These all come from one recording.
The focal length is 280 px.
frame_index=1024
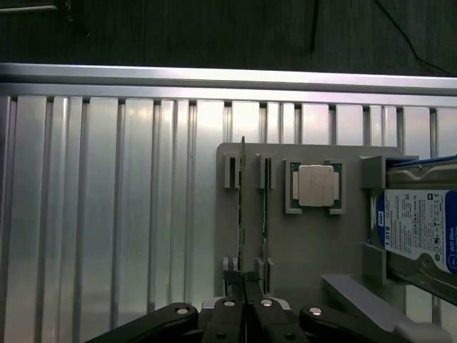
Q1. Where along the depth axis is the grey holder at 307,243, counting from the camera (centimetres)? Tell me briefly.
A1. Looks like 30.3 cm.

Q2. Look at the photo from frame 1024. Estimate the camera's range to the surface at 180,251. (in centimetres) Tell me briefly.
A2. Estimated at 30.6 cm.

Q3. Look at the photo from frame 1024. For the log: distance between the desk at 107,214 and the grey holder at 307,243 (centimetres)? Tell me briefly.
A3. Around 22.0 cm.

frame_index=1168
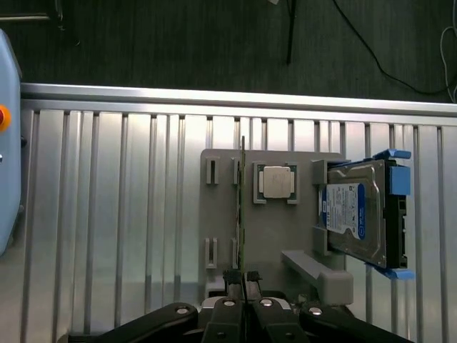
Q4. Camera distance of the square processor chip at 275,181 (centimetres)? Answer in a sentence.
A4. It's 38.6 cm away.

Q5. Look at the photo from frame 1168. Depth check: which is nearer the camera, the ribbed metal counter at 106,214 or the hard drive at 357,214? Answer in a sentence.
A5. It looks like the hard drive is nearer.

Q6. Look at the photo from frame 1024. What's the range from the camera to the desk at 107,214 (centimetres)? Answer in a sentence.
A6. It's 30.6 cm away.

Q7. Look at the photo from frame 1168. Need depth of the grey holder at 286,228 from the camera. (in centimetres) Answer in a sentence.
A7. I'd say 39.7 cm.

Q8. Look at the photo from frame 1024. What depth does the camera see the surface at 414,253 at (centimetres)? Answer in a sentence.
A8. I'd say 23.3 cm.

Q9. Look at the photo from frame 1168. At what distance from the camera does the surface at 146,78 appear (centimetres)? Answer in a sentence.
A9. It's 122.6 cm away.

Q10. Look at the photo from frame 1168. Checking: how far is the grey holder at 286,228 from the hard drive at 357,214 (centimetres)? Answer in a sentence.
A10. It comes to 11.8 cm.

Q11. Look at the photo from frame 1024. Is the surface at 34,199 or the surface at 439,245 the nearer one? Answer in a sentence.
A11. That's the surface at 439,245.

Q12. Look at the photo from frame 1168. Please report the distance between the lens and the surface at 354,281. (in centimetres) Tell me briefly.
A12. Roughly 41.0 cm from the viewpoint.

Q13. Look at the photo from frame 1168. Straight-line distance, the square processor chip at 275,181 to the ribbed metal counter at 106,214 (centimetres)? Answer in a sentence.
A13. The distance is about 23.5 cm.

